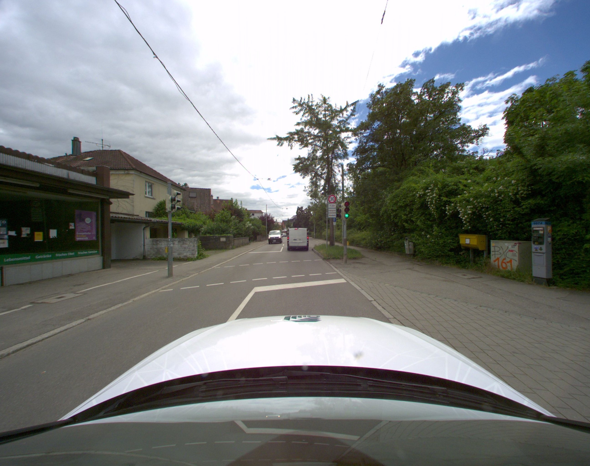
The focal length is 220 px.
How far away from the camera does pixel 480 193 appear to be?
821cm

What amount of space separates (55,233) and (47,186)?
6.00 feet

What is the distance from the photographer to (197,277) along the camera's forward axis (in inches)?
322

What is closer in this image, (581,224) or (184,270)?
(581,224)

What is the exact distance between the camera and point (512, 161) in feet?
23.0

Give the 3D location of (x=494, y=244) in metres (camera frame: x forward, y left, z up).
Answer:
(7.77, -6.89, -0.43)

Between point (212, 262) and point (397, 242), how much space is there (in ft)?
34.4

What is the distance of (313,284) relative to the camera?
6.57 meters

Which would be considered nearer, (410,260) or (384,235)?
(410,260)

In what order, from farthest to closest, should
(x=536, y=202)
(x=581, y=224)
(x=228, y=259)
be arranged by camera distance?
(x=228, y=259) > (x=536, y=202) > (x=581, y=224)

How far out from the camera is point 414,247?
467 inches

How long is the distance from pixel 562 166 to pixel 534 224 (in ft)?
6.12

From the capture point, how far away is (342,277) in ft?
25.2

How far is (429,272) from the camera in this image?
8.45 m

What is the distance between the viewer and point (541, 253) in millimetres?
6194

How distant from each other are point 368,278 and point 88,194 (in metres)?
10.7

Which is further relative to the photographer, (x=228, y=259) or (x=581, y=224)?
(x=228, y=259)

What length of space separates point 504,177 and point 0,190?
662 inches

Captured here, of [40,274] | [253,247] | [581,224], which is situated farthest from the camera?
[253,247]

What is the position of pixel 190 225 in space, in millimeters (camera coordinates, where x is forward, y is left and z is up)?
(18233, 8969, 526)

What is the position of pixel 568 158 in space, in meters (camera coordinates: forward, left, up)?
(5.14, -6.28, 1.67)

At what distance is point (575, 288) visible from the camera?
19.5 feet

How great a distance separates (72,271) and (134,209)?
13581 millimetres
